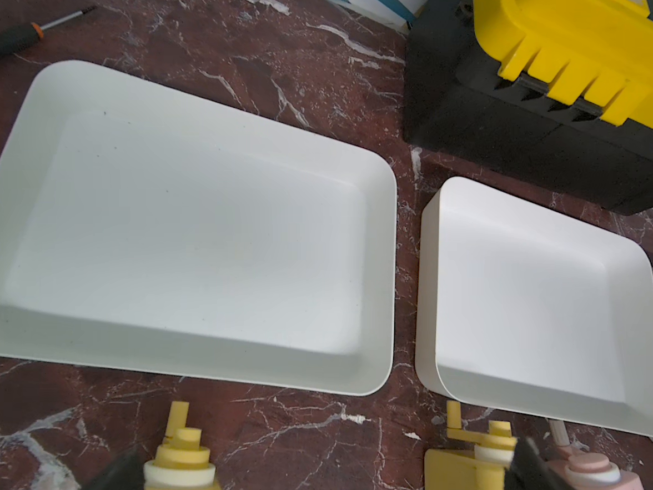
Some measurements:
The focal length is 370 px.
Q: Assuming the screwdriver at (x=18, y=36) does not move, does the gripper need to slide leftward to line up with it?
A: Yes.
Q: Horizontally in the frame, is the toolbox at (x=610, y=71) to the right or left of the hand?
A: right
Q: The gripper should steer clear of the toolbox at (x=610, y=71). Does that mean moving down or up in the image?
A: down
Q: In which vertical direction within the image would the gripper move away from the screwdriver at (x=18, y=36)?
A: down
